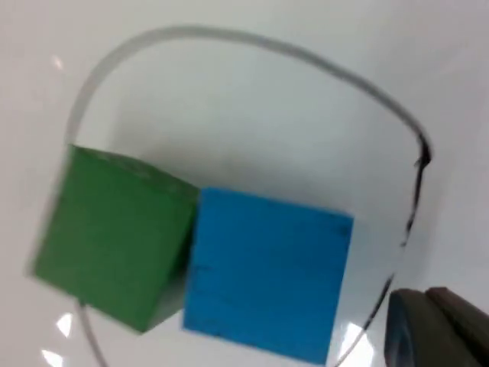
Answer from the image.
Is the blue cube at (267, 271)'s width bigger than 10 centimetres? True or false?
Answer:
false
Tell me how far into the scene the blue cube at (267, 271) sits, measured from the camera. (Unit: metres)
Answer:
0.151 metres
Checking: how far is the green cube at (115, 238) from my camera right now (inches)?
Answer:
6.4 inches
